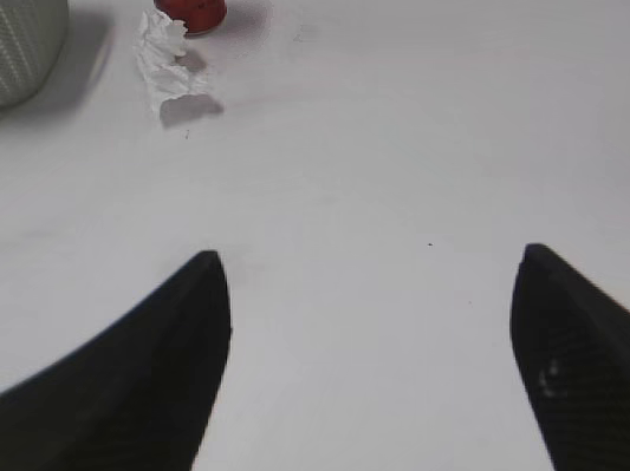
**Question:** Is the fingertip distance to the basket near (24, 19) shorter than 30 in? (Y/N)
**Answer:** Y

